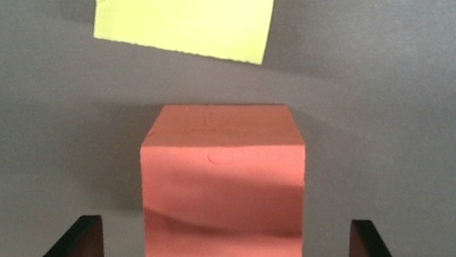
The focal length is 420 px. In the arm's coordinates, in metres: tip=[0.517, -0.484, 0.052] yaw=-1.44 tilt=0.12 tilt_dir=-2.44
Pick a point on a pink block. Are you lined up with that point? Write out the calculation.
Pink block: pixel (222, 166)
Spot straight below the gripper: (227, 240)
Gap right in the picture ≈ 0.000 m
Gap up in the picture ≈ 0.031 m
Picture right, in the arm's axes = (cos(yaw), sin(yaw)) = (cos(-1.44), sin(-1.44)) = (0.130, -0.991)
Picture up, in the arm's axes = (-sin(yaw), cos(yaw)) = (0.991, 0.130)
Move = gap right · picture right + gap up · picture up = 0.000 · (0.130, -0.991) + 0.031 · (0.991, 0.130) = (0.031, 0.004) m
Goal = tip + move = (0.517, -0.484) + (0.031, 0.004) = (0.548, -0.480) m
Length of the move = √(0.031² + 0.004²) = 0.031 m
Lined up (within 0.02 m)? 0.031 ≥ 0.02, so no
